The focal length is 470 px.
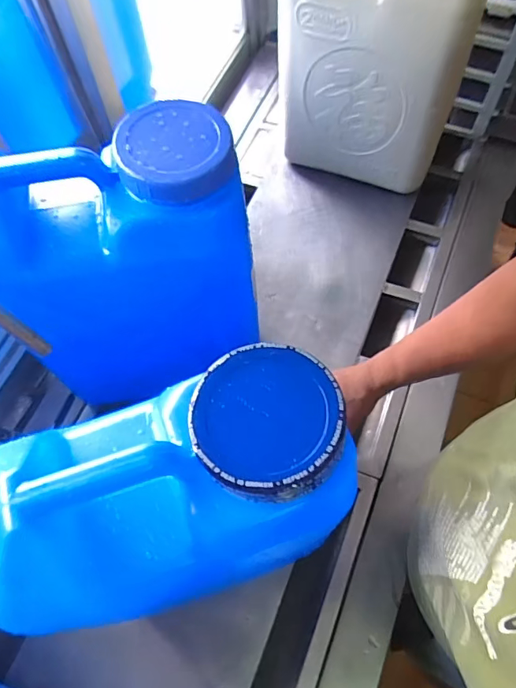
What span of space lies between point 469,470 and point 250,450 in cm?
19.7

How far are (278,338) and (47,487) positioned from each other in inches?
22.52

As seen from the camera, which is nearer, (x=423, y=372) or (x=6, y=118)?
(x=423, y=372)

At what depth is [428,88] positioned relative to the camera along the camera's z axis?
2.779 feet

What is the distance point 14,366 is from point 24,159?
1.475 feet

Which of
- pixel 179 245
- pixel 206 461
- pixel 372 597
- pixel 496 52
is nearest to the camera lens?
pixel 206 461

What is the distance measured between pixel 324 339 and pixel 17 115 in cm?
62.7

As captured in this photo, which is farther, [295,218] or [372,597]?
[295,218]

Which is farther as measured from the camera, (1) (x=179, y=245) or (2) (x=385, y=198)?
(2) (x=385, y=198)

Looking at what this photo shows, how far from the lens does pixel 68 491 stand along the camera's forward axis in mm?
324

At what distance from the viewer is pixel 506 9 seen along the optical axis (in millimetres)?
905

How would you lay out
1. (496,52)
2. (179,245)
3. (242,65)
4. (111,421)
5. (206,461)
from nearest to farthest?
(206,461), (111,421), (179,245), (496,52), (242,65)

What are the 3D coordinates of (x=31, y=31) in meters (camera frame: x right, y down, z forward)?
(-0.320, -0.435, 0.748)

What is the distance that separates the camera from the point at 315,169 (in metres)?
1.072

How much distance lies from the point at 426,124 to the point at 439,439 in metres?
0.583

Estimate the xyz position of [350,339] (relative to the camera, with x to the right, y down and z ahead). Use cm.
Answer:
(17.3, 0.0, 85.0)

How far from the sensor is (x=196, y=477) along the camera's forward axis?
358 mm

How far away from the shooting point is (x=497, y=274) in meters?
0.466

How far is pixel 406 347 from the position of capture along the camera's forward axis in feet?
1.694

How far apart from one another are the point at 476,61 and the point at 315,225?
0.428m

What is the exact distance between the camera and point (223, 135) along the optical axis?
0.494 metres

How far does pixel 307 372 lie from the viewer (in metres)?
0.355

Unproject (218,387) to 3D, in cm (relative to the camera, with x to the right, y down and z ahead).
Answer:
(-2.9, 3.7, 35.6)
